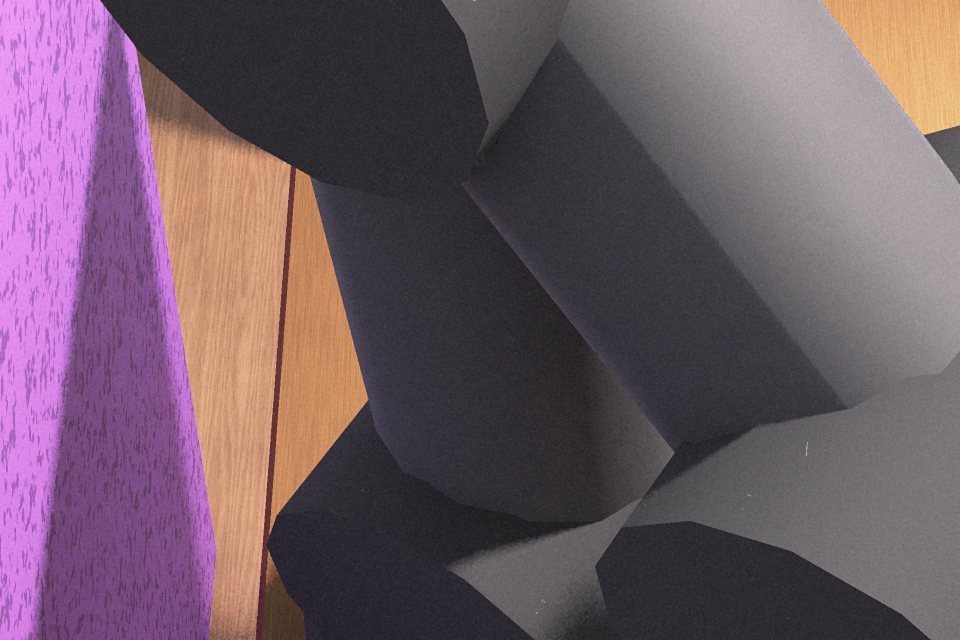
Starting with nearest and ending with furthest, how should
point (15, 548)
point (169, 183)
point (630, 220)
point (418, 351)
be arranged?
point (630, 220) < point (418, 351) < point (15, 548) < point (169, 183)

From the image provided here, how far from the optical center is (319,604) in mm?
707

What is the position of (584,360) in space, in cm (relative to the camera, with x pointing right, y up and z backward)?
(2.3, -0.9, -60.3)

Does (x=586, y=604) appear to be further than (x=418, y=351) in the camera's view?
Yes

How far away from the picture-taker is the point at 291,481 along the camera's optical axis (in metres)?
0.811

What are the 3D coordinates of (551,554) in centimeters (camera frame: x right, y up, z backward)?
(1.7, -5.6, -64.8)

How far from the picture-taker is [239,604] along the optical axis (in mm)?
1626

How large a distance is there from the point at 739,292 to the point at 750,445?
0.097ft

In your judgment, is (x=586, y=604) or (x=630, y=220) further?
(x=586, y=604)

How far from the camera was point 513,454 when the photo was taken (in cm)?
62.5

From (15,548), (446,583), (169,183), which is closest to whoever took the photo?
(446,583)

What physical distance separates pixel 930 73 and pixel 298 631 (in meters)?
0.288

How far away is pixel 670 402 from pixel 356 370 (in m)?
0.322

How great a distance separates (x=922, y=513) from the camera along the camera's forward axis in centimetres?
48.7

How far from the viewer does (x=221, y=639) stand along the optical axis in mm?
1614

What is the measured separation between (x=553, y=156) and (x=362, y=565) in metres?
0.200

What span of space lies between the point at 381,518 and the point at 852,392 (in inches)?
6.98

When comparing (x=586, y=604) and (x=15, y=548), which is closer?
(x=586, y=604)

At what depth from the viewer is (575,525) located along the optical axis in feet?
2.141

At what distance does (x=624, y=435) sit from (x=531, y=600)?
4.6 cm

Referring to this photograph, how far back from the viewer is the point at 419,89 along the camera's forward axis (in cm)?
48.3

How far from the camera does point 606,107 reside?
490mm

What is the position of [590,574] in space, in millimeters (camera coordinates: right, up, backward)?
(27, -62, -651)
